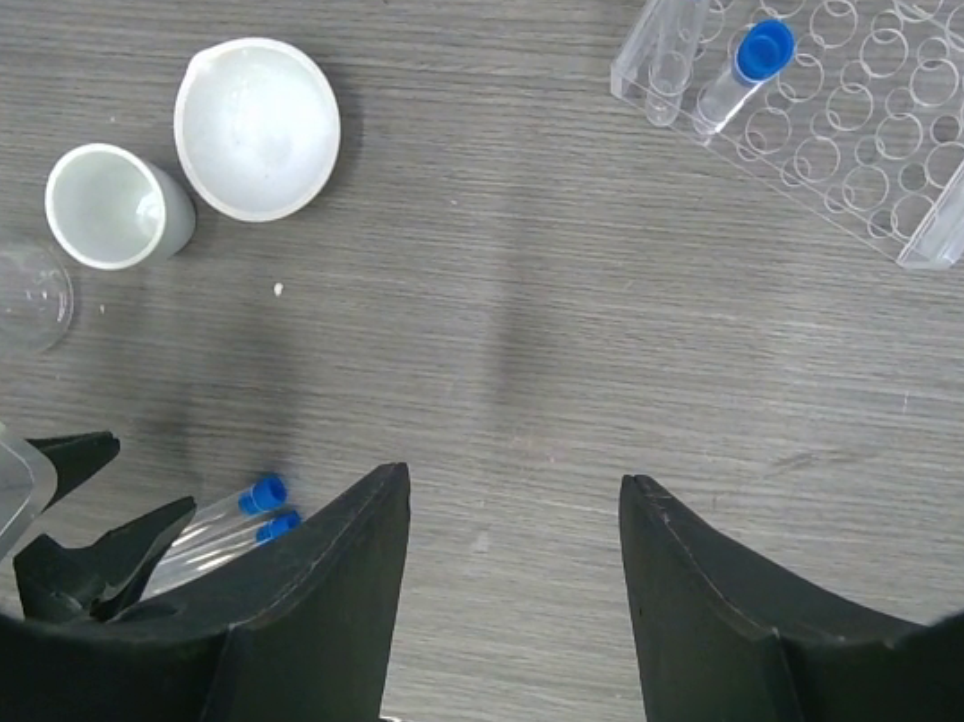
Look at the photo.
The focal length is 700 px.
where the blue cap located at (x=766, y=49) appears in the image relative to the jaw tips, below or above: above
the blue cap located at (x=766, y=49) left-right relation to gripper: right
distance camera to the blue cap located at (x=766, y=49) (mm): 179
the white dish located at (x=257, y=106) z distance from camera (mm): 266
